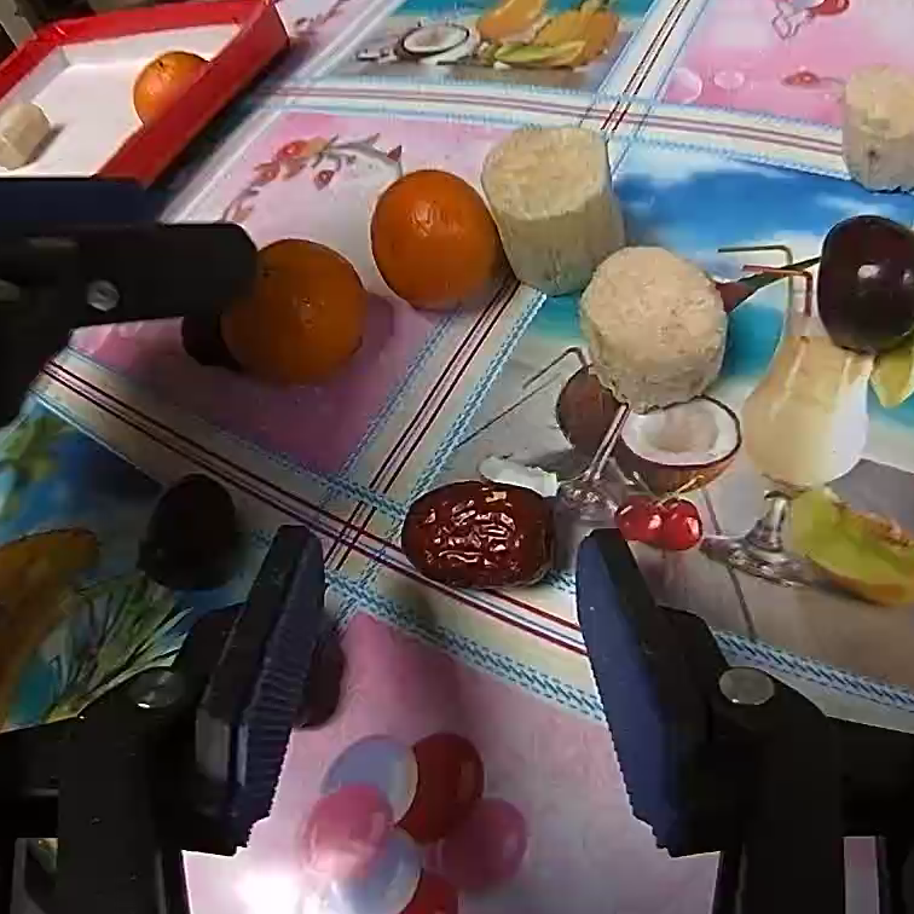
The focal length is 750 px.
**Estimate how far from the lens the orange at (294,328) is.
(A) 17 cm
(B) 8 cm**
(A) 17 cm

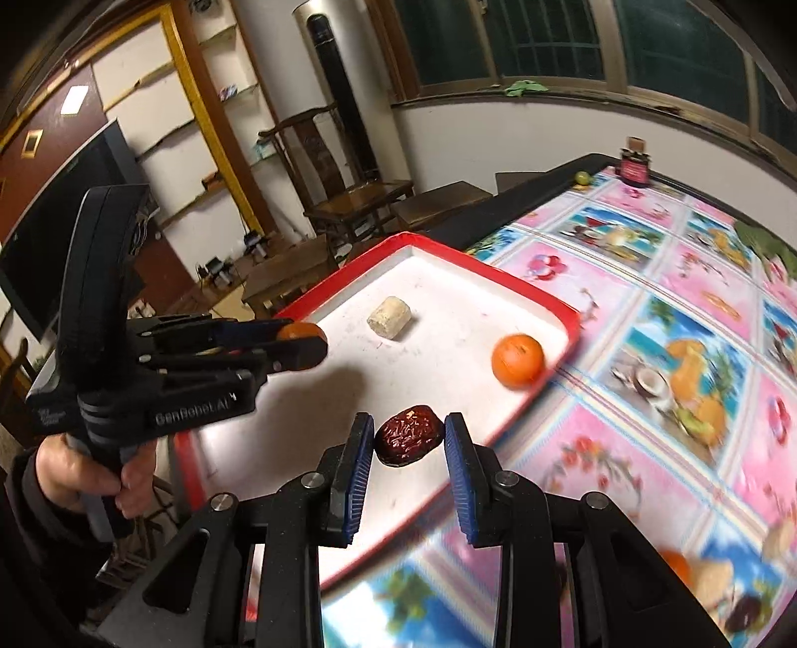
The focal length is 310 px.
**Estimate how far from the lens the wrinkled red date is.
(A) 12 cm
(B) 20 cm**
(A) 12 cm

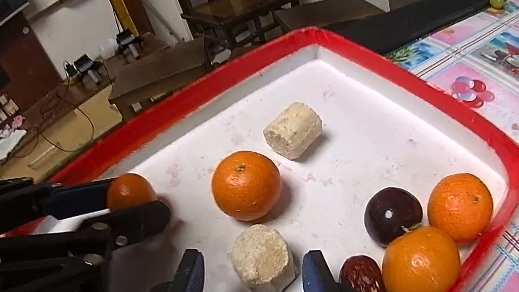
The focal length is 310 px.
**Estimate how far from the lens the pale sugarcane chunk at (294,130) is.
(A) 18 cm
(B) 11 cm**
(A) 18 cm

